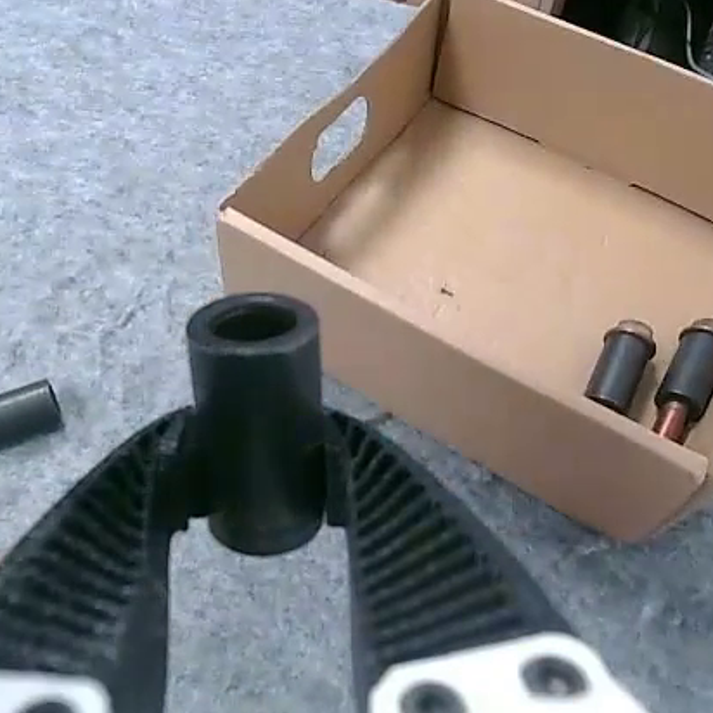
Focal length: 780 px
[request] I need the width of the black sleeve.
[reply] About 0.020 metres
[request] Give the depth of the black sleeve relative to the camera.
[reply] About 0.117 metres
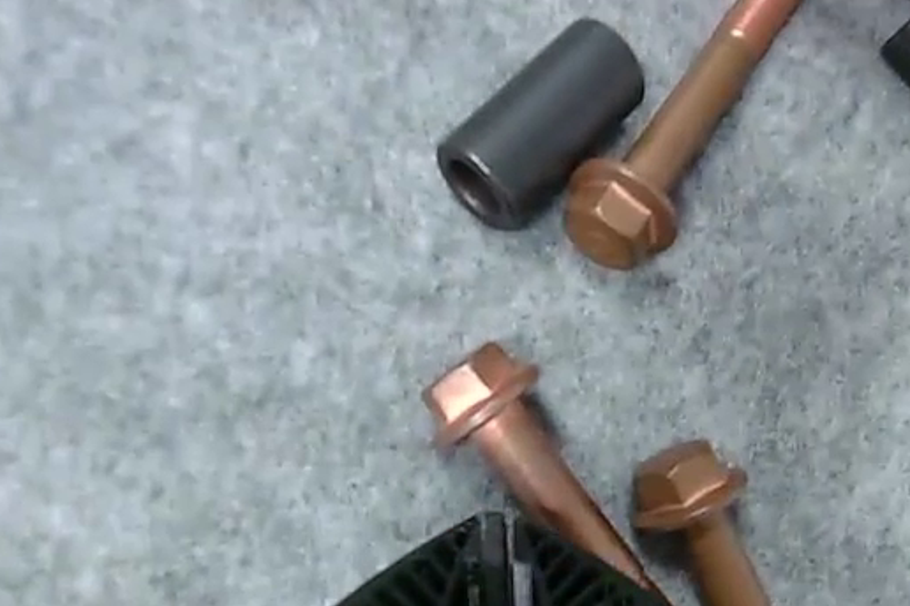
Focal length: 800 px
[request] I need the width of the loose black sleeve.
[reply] About 0.016 metres
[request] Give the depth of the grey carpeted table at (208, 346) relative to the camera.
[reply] About 0.121 metres
